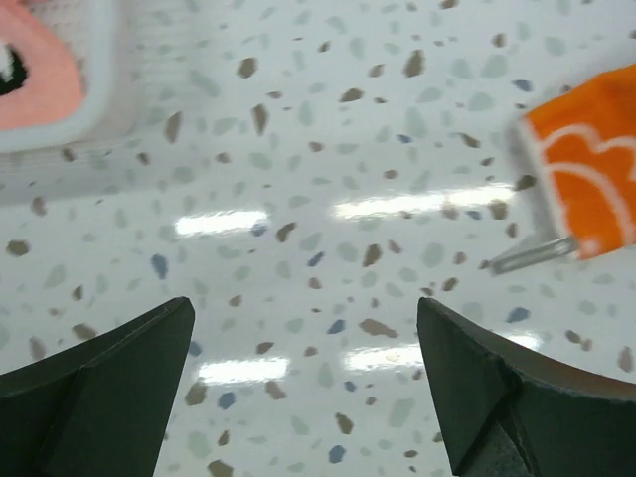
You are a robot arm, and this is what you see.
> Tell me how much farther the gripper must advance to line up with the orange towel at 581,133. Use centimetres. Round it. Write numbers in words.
Seventeen centimetres
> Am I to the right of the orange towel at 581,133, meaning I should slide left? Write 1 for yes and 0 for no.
0
